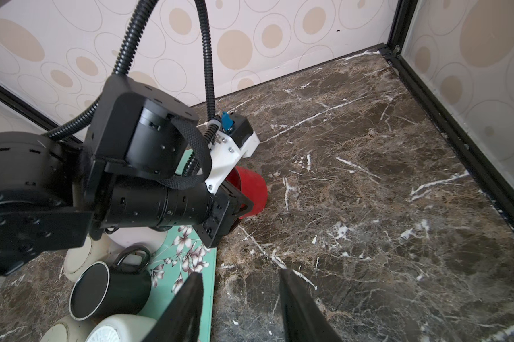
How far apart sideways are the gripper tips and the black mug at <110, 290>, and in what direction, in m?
0.213 m to the left
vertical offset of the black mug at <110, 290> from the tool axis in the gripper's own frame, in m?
0.215 m down
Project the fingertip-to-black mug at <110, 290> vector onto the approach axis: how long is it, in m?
Roughly 0.134 m
